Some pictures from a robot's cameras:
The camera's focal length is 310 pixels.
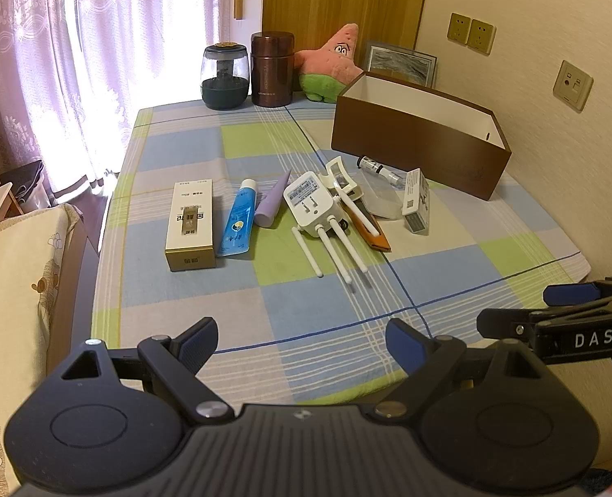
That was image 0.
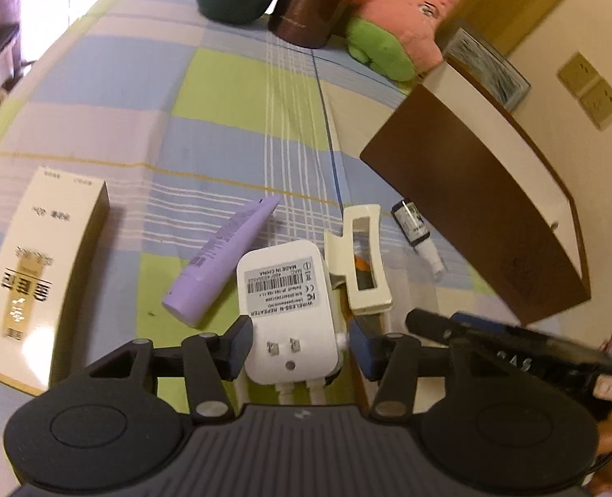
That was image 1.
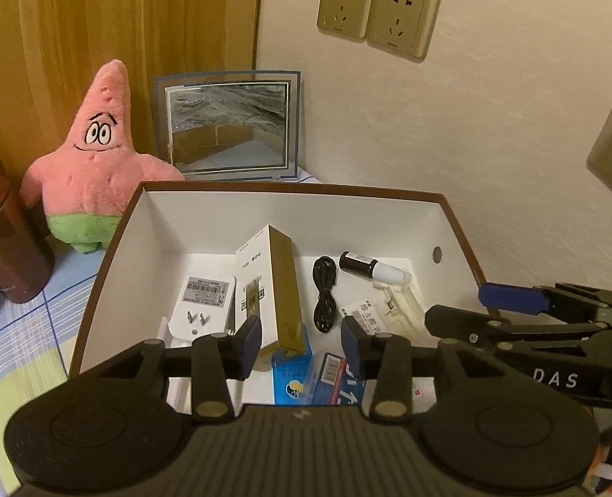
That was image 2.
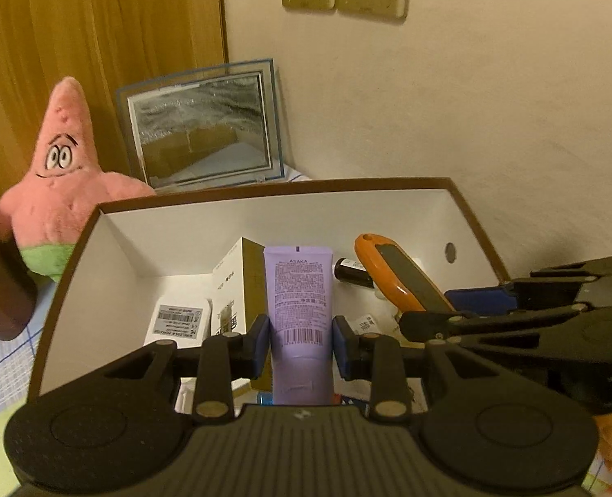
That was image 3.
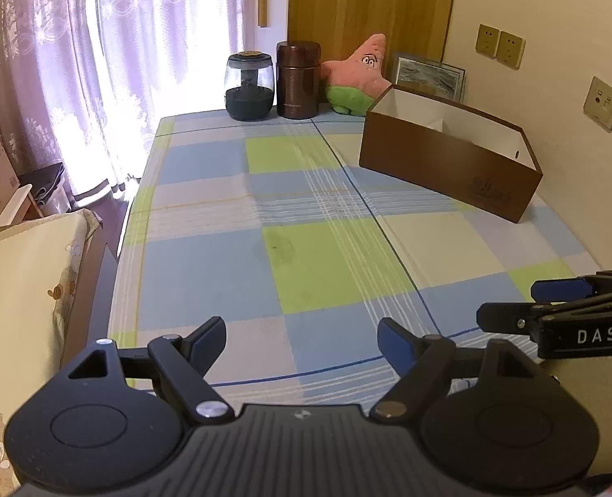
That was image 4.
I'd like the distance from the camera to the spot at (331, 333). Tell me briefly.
The camera is 328 millimeters from the spot at (331, 333).
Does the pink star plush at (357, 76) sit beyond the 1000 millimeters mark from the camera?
No
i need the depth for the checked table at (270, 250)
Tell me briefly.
Its depth is about 409 millimeters.
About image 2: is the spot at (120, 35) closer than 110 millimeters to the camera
No
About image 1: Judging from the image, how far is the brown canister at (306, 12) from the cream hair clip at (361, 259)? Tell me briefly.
Best guess: 393 millimeters.
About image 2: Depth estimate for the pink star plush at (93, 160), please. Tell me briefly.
Depth: 281 millimeters.
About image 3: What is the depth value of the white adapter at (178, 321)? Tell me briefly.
The white adapter at (178, 321) sits about 255 millimeters away.
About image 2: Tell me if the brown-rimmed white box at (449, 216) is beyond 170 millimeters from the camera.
Yes
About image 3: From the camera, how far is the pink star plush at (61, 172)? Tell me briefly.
About 252 millimeters from the camera.
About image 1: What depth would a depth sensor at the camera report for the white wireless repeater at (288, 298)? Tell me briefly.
Its depth is about 180 millimeters.
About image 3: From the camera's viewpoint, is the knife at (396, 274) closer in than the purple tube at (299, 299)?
No
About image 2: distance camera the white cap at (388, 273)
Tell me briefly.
I'd say 344 millimeters.
